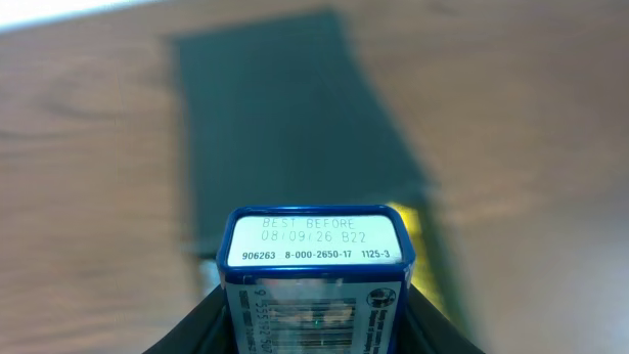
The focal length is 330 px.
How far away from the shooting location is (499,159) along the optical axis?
1.207 feet

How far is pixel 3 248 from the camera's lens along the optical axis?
0.306 metres

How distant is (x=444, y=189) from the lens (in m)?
0.355

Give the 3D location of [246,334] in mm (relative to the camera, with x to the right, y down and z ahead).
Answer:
(-15, 35, 74)

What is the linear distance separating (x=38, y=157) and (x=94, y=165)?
55 mm

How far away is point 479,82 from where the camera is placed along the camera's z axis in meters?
0.387

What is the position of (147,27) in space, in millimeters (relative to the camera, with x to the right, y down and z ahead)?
(-185, -167, 366)

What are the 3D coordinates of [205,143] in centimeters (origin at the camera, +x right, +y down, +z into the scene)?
(-11.3, -3.4, 34.4)

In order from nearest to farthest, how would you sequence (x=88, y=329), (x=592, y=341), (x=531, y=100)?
(x=88, y=329) → (x=592, y=341) → (x=531, y=100)

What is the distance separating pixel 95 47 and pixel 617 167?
23.59 inches

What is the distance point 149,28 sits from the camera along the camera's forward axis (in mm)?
366

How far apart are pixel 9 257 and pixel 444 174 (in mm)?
434

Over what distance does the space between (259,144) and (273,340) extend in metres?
0.286

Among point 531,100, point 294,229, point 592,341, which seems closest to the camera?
point 294,229

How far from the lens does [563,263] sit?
348mm

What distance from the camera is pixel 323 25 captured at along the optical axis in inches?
15.17

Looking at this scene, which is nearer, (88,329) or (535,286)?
(88,329)

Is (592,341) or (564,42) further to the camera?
(564,42)

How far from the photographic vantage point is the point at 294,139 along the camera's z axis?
1.157 ft

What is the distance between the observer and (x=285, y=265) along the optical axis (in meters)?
0.065

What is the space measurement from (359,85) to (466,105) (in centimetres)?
12.6

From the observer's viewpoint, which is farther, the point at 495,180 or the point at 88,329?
the point at 495,180

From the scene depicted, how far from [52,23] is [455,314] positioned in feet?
1.719
